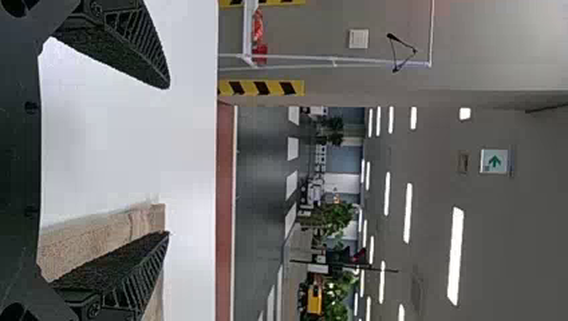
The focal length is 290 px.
Question: If I'm looking through this camera, how far away is point <223, 266>? No need to be exact.
Answer: Roughly 10ft.

Question: For this image, is the camera closer to point <501, 138> or not, when compared with point <291, 115>? (yes/no)
Answer: Yes.

Question: How far away from the viewer does point <295, 252> sit? No need to be exact.
Answer: Roughly 25ft.

Question: distance point <111, 151> and point <291, 115>
No need to be exact.
Answer: Roughly 22ft.

